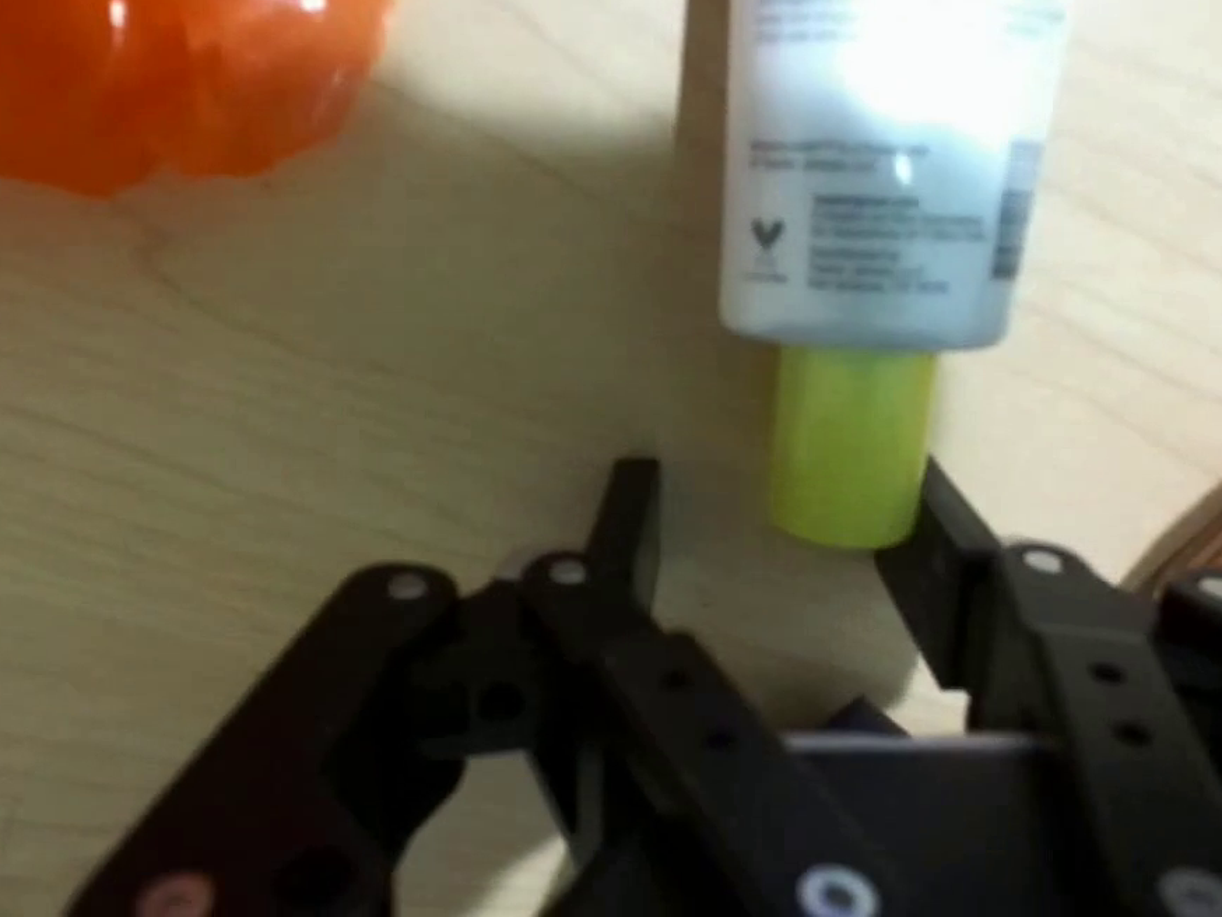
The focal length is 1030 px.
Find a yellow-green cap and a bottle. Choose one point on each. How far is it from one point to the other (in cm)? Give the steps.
Yellow-green cap: pixel (853, 394), depth ~ 13.4 cm
Bottle: pixel (896, 3), depth ~ 12.0 cm
Offset across the image ~ 4.6 cm
Depth offset = 13.4 - 12.0 = 1.4 cm
Distance = sqrt(offset across the image**2 + depth offset**2) = sqrt(4.6**2 + 1.4**2) = 4.8 cm
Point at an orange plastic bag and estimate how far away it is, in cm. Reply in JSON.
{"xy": [70, 48], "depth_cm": 12.3}
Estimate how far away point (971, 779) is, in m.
0.09
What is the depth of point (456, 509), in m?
0.17
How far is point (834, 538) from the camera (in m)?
0.14
